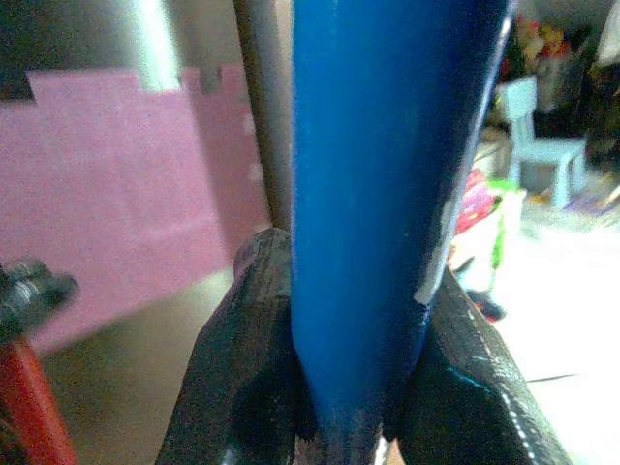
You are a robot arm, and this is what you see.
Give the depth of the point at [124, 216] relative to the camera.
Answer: Approximately 69.4 cm.
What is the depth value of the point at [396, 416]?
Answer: Approximately 6.7 cm.
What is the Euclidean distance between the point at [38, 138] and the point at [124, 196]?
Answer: Approximately 15.1 cm.
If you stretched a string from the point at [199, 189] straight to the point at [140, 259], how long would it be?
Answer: Approximately 17.2 cm.
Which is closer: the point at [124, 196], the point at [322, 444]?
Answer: The point at [322, 444].
